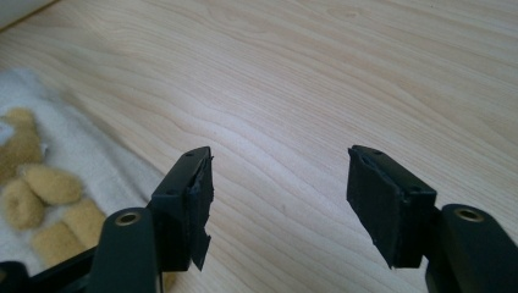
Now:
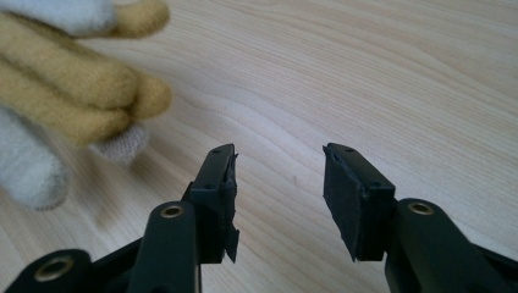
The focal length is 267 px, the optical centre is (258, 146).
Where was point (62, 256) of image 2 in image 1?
on the gripper
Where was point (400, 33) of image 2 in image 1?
[380, 69]
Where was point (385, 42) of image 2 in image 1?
[367, 77]
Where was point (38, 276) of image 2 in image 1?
on the gripper
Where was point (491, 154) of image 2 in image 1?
[461, 188]
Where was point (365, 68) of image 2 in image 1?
[350, 102]
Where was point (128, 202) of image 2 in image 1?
hidden
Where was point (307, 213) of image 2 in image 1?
[295, 242]
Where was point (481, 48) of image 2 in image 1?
[451, 89]
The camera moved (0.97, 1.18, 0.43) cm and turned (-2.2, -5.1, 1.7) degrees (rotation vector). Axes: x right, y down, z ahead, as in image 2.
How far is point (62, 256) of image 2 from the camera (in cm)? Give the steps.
Same point in image 1: it moves with the camera, so can't triangulate
Estimated depth ~ 5.5 cm
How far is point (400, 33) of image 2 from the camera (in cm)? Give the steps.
Same point in image 1: (380, 69)
Lens distortion: small
Without the rotation = (380, 69) rotated by (2.2, 5.1, -1.7) degrees = (409, 50)
Shift in y = 50 - 33 = 17 px
Pixels from centre = 50 - 146 = -96 px
Depth = (focal length * move down - pixels from centre * move ahead) / shift = (267 * 1.18 - (-96) * 0.43) / 17 = (315.06 - (-41.28)) / 17 = 356.34 / 17 = 21.0 cm
